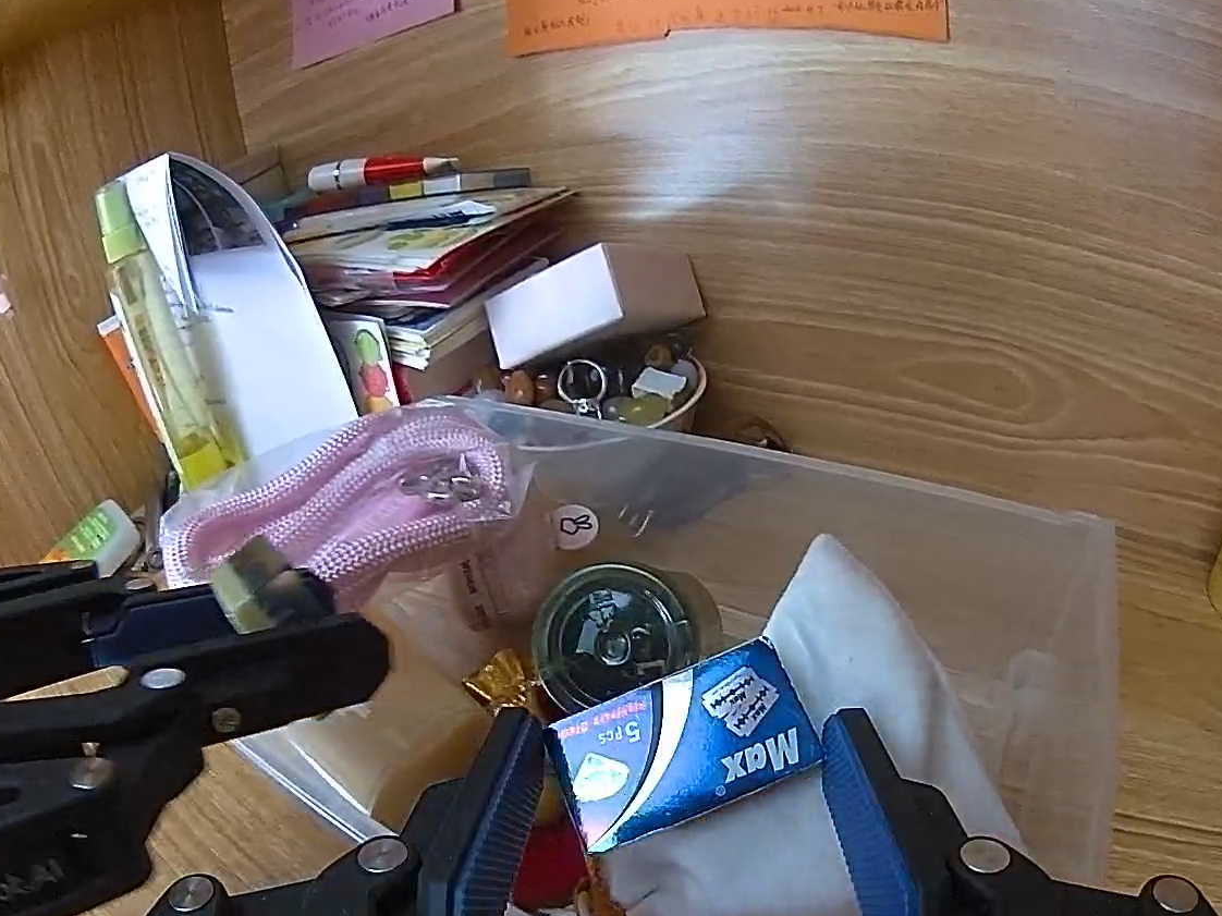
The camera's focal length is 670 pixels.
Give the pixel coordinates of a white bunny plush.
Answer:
not in the image
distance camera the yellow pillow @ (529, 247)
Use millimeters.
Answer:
not in the image
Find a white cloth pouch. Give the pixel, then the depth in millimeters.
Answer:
(884, 663), 114mm
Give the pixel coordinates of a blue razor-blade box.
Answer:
(689, 742)
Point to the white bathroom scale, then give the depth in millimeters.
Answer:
white bathroom scale not found
